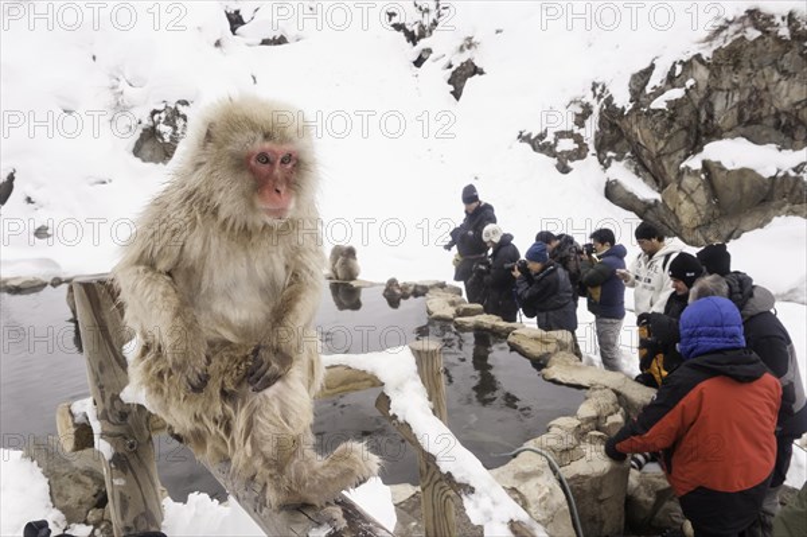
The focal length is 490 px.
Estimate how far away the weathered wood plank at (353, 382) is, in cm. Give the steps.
Edge pixels: (318, 396), (381, 383)
Real size ~ 26.6 cm
Apparent size = sqrt((381 - 318)**2 + (396 - 383)**2) = 64 px
Depth = focal length * real size / apparent size = 490 * 26.6 / 64 = 203.7 cm
